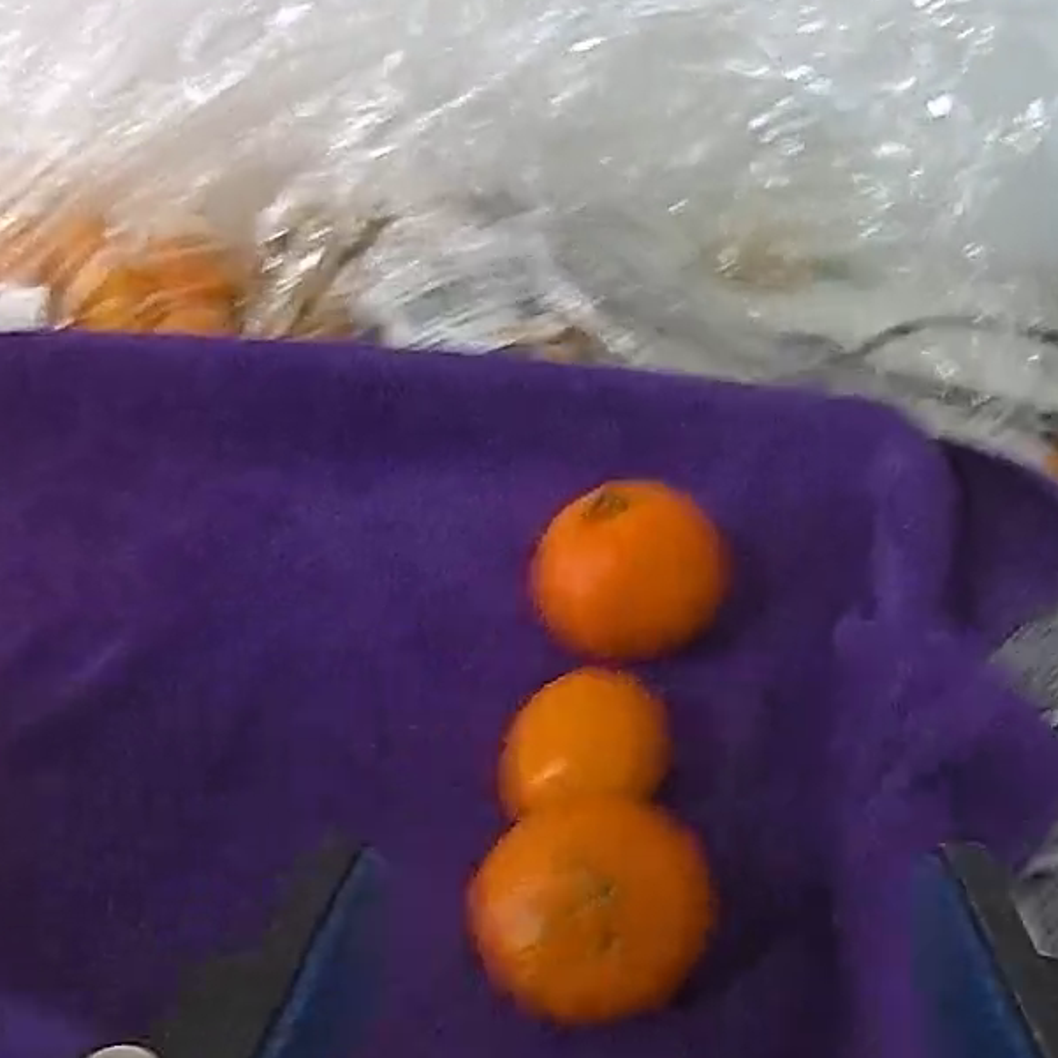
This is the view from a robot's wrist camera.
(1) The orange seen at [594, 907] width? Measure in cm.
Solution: 4.2 centimeters
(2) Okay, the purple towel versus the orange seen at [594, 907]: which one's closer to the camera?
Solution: The orange
